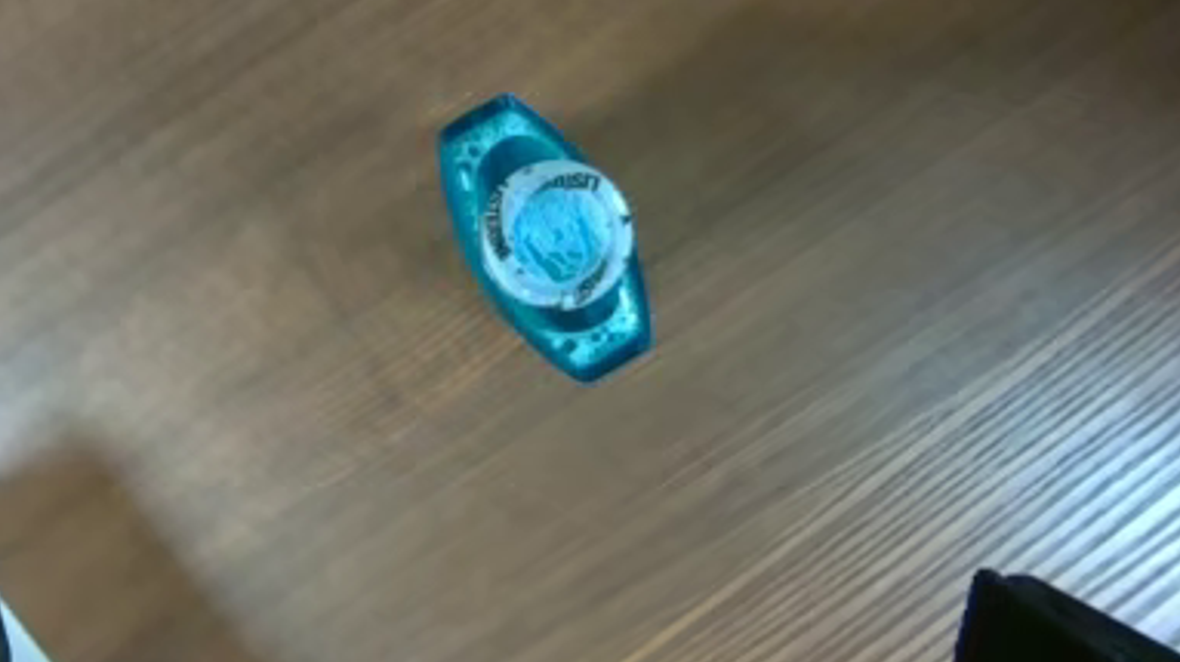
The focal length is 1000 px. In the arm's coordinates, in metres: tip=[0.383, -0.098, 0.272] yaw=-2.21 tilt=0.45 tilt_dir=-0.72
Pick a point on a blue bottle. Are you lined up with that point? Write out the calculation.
Blue bottle: at (537, 207)
Where the gripper would land: (479, 361)
Offset right in the picture ~ 0.010 m
Offset up in the picture ~ 0.046 m
Picture right, in the arm's axes = (cos(yaw), sin(yaw)) = (cos(-2.21), sin(-2.21)) = (-0.597, -0.803)
Picture up, in the arm's axes = (-sin(yaw), cos(yaw)) = (0.803, -0.597)
Move = offset right * picture right + offset up * picture up = 0.010 * (-0.597, -0.803) + 0.046 * (0.803, -0.597) = (0.031, -0.035) m
Target = tip + move = (0.383, -0.098) + (0.031, -0.035) = (0.414, -0.133) m
Length of the move = sqrt(0.031**2 + (-0.035)**2) = 0.047 m
Lined up (within 0.02 m)? 0.047 >= 0.02, so no
